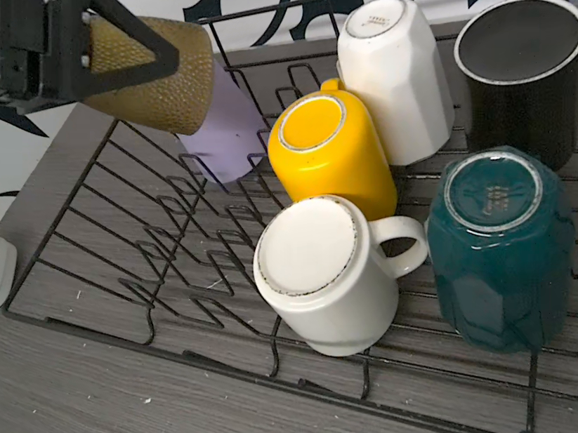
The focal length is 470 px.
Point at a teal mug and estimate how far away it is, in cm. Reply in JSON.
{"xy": [498, 227], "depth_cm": 22.8}
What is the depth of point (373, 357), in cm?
33.5
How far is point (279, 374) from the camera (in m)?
0.39
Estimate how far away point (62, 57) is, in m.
0.24
